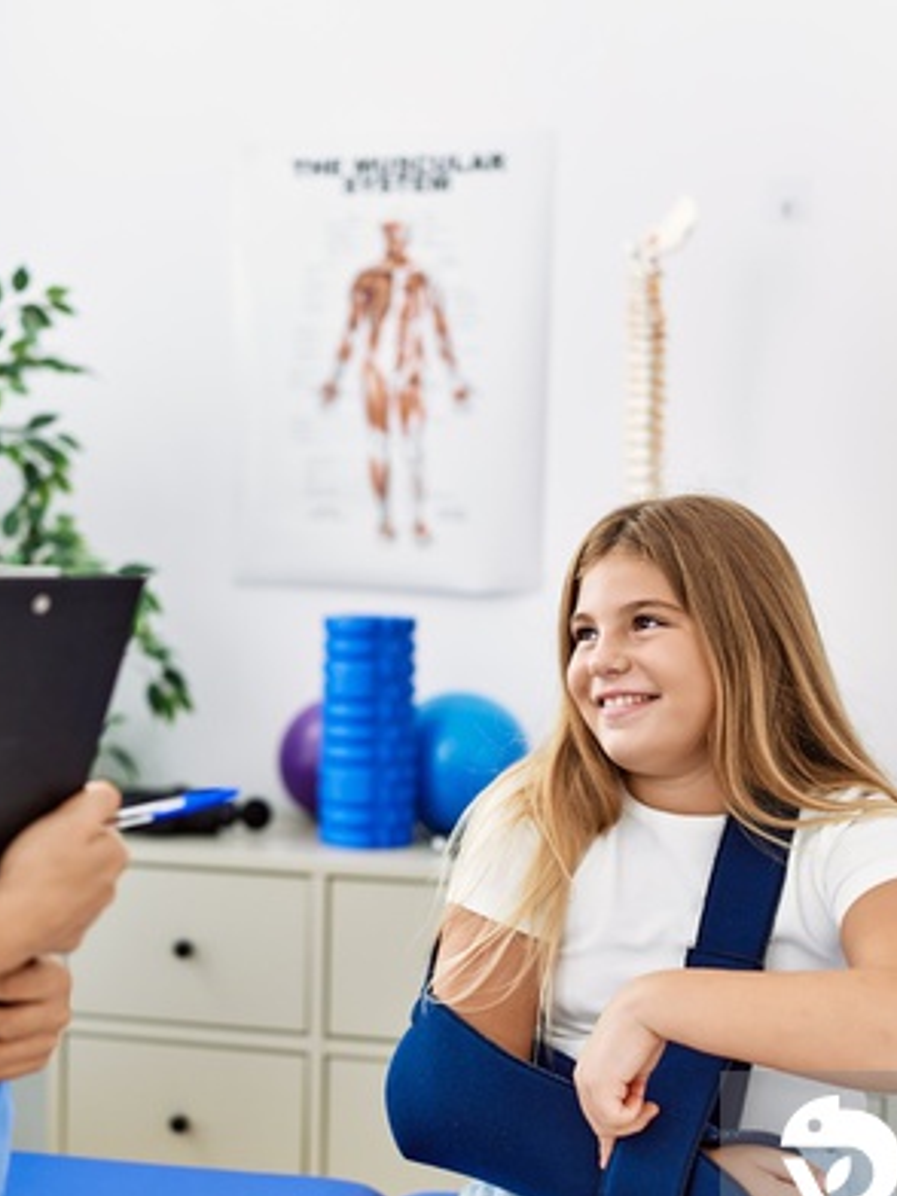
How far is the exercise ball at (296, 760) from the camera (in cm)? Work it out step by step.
Endpoints: (312, 701), (309, 819)
Real span ≈ 18.8 cm
Apparent span = √((312 − 309)² + (819 − 701)²) = 118 px
Focal length ≈ 1840 px
Distance from the camera = focal length × real span ÷ apparent span = 1840 × 18.8 ÷ 118 = 293.2 cm
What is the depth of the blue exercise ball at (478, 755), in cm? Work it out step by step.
Endpoints: (451, 691), (451, 832)
Real span ≈ 21.2 cm
Apparent span = 832 − 691 = 141 px
Distance from the camera = focal length × real span ÷ apparent span = 1840 × 21.2 ÷ 141 = 276.7 cm
